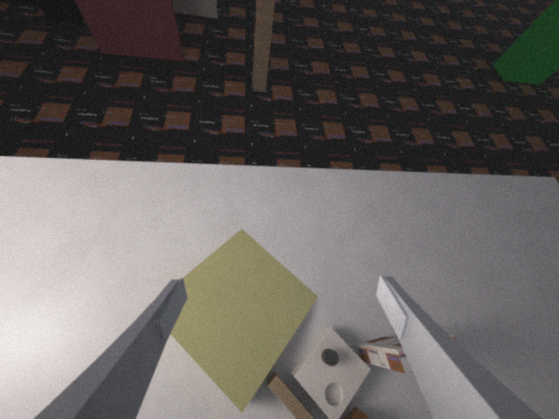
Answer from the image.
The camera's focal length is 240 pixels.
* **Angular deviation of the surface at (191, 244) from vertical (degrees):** 90
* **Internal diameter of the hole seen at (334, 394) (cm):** 2.3
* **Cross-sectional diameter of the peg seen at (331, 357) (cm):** 1.7
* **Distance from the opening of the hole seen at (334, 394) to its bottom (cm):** 0.7
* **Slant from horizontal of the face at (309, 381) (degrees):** 0
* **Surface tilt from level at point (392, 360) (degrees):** 90
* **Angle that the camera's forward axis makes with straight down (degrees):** 28
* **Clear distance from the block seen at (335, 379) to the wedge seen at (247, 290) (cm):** 2.7
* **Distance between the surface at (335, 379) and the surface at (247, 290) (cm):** 15.4
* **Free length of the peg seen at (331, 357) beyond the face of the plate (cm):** 1.5
